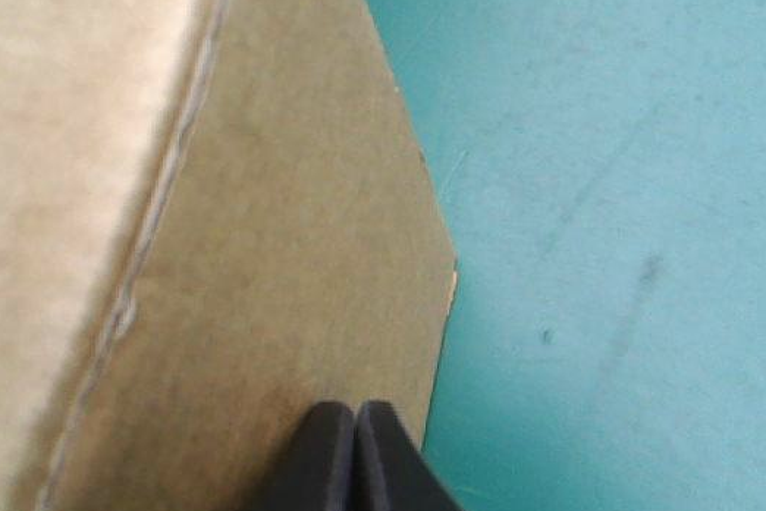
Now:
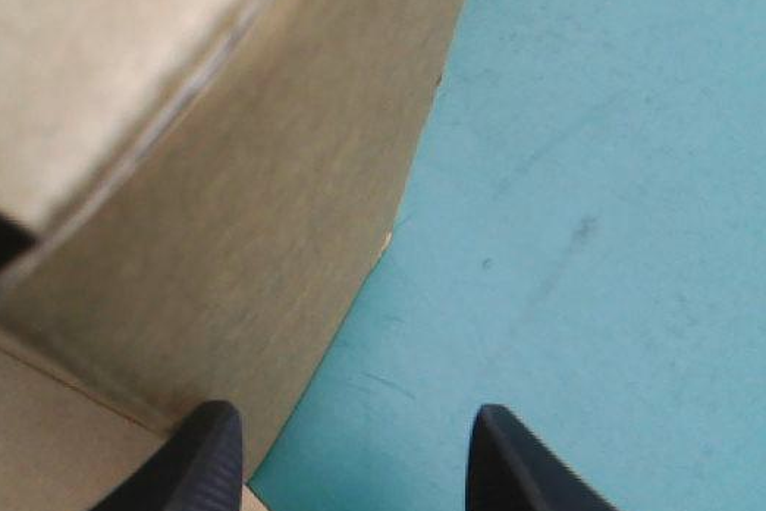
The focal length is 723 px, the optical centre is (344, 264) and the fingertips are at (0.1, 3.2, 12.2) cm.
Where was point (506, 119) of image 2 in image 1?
[539, 165]
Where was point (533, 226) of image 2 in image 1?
[592, 281]
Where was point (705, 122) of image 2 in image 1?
out of view
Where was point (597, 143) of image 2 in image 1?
[648, 165]
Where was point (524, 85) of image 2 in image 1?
[552, 120]
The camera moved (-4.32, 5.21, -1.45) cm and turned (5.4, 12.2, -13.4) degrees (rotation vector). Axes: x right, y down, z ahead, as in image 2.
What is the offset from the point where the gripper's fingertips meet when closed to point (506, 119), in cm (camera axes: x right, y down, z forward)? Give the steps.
Match in image 1: (539, 165)
Lens distortion: small
With the camera's turn undone = (539, 165) rotated by (-5.4, -12.2, 13.4) degrees = (390, 264)
Disparity in y = 264 − 119 = 145 px
Pixels from centre = 264 − 264 = 0 px
Depth = (focal length × move down − pixels from centre × move ahead) ÷ disparity = (723 × 5.21 − 0 × (-1.45)) ÷ 145 = (3766.83 − 0) ÷ 145 = 3766.83 ÷ 145 = 26.0 cm
Right of the camera = (x − centre x) × depth ÷ focal length = (506 − 344) × 26.0 ÷ 723 = 5.8 cm
Down from the camera = (y − centre y) × depth ÷ focal length = (119 − 264) × 26.0 ÷ 723 = -5.2 cm
From the fingertips = (right, down, depth) − fingertips = (5.8, -5.2, 26.0) − (0.1, 3.2, 12.2) = (5.7, -8.4, 13.8) cm
Would the fingertips close on that exact spot? no
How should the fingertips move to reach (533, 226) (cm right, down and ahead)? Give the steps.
Match in image 1: (592, 281)
Lens distortion: small
With the camera's turn undone = (592, 281) rotated by (-5.4, -12.2, 13.4) degrees = (414, 384)
Disparity in y = 384 − 226 = 158 px
Pixels from centre = 384 − 264 = 120 px
Depth = (focal length × move down − pixels from centre × move ahead) ÷ disparity = (723 × 5.21 − 120 × (-1.45)) ÷ 158 = (3766.83 − (-174)) ÷ 158 = 3940.83 ÷ 158 = 24.9 cm
Right of the camera = (x − centre x) × depth ÷ focal length = (533 − 344) × 24.9 ÷ 723 = 6.5 cm
Down from the camera = (y − centre y) × depth ÷ focal length = (226 − 264) × 24.9 ÷ 723 = -1.3 cm
From the fingertips = (right, down, depth) − fingertips = (6.5, -1.3, 24.9) − (0.1, 3.2, 12.2) = (6.4, -4.5, 12.7) cm
Would the fingertips close on that exact spot? no
